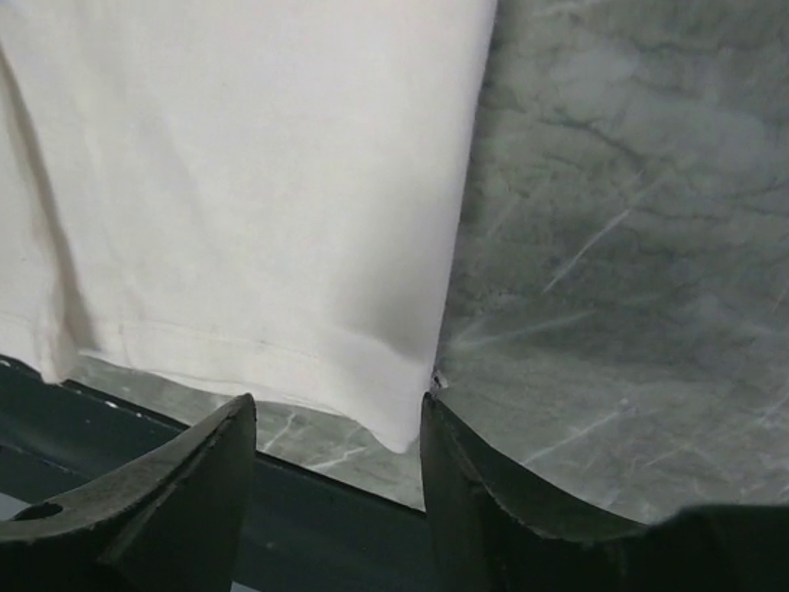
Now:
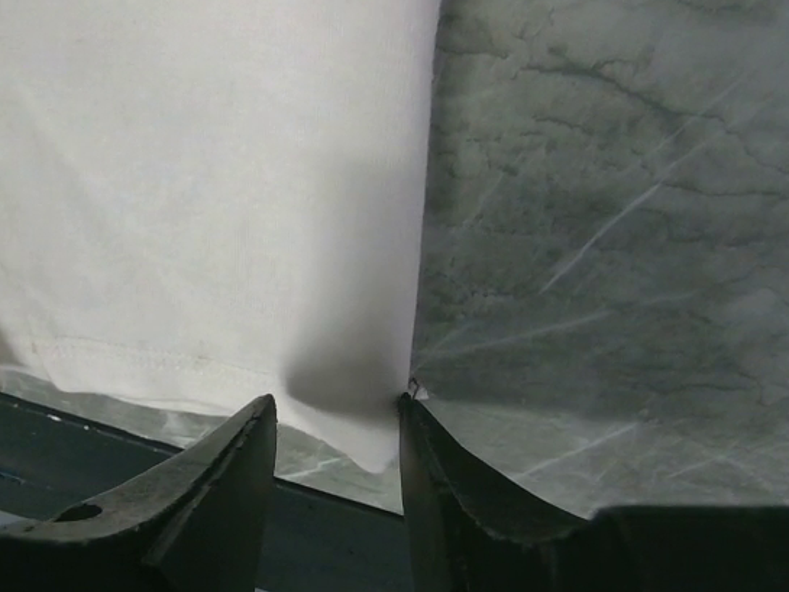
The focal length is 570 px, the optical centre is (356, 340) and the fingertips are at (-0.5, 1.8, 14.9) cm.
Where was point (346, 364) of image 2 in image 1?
[384, 352]
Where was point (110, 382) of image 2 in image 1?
[179, 363]
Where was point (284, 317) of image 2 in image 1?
[339, 308]
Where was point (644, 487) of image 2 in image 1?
[625, 476]
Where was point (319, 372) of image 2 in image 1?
[360, 358]
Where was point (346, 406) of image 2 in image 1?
[380, 391]
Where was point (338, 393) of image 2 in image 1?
[374, 379]
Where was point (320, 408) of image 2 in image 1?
[358, 393]
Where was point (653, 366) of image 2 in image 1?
[630, 359]
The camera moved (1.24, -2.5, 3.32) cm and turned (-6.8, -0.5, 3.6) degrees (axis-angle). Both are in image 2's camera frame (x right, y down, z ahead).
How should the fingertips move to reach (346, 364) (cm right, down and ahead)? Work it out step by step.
In image 1: (384, 352)
Lens distortion: small
Corrected for the turn = (384, 352) rotated by (6.8, 0.5, -3.6) degrees = (388, 282)
Disparity in y = 282 - 364 = -82 px
Pixels from centre = 282 - 340 = -58 px
Depth = (focal length * move down - pixels from centre * move ahead) / disparity = (570 * (-2.5) - (-58) * 3.32) / (-82) = (-1425 - (-192.56)) / (-82) = -1232.44 / (-82) = 15.0 cm
Right of the camera = (x - centre x) * depth / focal length = (346 - 356) * 15.0 / 570 = -0.3 cm
Down from the camera = (y - centre y) * depth / focal length = (364 - 340) * 15.0 / 570 = 0.6 cm
From the fingertips = (right, down, depth) - fingertips = (-0.3, 0.6, 15.0) - (-0.5, 1.8, 14.9) = (0.2, -1.2, 0.1) cm
If I closed now, would that point be between the fingertips? maybe
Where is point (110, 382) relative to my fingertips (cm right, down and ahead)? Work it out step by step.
In image 1: (179, 363)
Lens distortion: small
Corrected for the turn = (179, 363) rotated by (6.8, 0.5, -3.6) degrees = (184, 306)
Disparity in y = 306 - 382 = -76 px
Pixels from centre = 306 - 340 = -34 px
Depth = (focal length * move down - pixels from centre * move ahead) / disparity = (570 * (-2.5) - (-34) * 3.32) / (-76) = (-1425 - (-112.88)) / (-76) = -1312.12 / (-76) = 17.3 cm
Right of the camera = (x - centre x) * depth / focal length = (110 - 356) * 17.3 / 570 = -7.5 cm
Down from the camera = (y - centre y) * depth / focal length = (382 - 340) * 17.3 / 570 = 1.3 cm
From the fingertips = (right, down, depth) - fingertips = (-7.5, 1.3, 17.3) - (-0.5, 1.8, 14.9) = (-7.0, -0.5, 2.4) cm
If I closed now, would that point be between the fingertips? no
